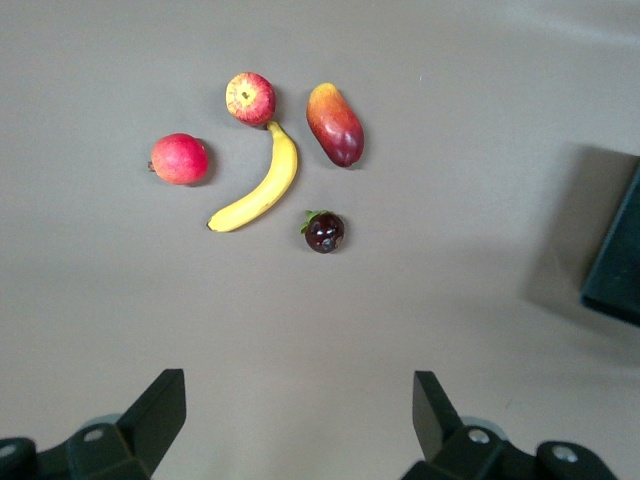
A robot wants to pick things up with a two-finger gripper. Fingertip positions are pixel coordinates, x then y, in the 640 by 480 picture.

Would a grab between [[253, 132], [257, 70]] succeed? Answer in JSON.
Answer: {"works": true}

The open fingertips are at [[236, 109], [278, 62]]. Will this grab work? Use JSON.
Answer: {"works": false, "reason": "finger_hits_object"}

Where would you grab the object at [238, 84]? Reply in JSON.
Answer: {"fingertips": [[234, 124], [274, 78]]}

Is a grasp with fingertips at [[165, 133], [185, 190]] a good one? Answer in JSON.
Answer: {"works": true}

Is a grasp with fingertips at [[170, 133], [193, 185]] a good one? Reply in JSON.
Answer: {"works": true}

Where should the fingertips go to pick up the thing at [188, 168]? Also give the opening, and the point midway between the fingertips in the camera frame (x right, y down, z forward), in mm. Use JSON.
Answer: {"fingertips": [[177, 189], [186, 129]], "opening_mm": 90, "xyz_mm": [-211, -126, 577]}

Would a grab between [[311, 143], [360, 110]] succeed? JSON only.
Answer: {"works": true}

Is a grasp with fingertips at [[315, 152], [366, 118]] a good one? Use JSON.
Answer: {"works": true}

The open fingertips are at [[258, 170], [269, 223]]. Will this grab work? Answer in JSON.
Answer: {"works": true}

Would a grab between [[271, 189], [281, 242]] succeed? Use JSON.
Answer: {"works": false, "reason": "finger_hits_object"}

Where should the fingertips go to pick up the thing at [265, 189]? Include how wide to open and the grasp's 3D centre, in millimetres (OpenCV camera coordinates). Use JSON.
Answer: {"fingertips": [[254, 183], [287, 203]], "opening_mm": 60, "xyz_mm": [-81, -79, 600]}

